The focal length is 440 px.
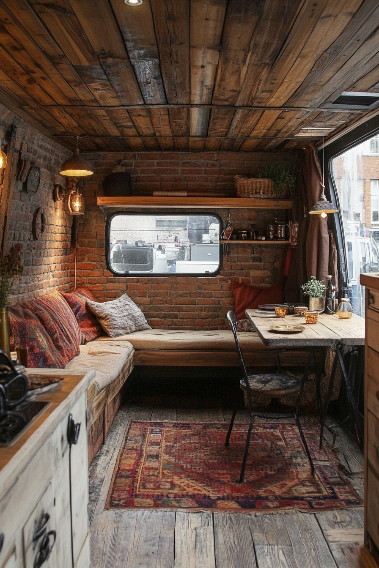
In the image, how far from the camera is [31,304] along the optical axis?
11.9 feet

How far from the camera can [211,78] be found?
272cm

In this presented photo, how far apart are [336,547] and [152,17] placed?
8.93 feet

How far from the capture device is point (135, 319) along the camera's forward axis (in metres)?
4.80

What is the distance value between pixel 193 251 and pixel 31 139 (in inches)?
83.1

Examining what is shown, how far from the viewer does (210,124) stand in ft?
12.4

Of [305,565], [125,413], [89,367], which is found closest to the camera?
[305,565]

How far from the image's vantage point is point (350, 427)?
363cm

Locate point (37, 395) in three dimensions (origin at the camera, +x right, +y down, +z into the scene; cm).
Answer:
(-52, 38, 149)

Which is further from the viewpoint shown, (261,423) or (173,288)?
(173,288)

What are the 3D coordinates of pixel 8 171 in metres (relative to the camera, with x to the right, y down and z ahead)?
(-1.35, -0.84, 3.27)

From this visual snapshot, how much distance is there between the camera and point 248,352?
14.0ft

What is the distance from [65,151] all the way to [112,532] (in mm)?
3714

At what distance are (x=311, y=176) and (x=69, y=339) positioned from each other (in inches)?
109

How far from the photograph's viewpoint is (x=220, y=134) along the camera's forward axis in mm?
4125

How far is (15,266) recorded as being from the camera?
2.56 metres

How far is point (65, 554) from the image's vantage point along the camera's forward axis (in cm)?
142

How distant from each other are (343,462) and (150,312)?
2.68 metres

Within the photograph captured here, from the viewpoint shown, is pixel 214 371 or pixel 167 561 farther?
pixel 214 371

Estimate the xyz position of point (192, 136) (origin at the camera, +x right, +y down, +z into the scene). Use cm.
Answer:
(3, -143, 427)

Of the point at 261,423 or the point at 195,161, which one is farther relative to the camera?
the point at 195,161

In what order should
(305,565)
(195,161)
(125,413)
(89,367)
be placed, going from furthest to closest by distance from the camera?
1. (195,161)
2. (125,413)
3. (89,367)
4. (305,565)

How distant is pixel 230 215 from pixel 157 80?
2.39 m
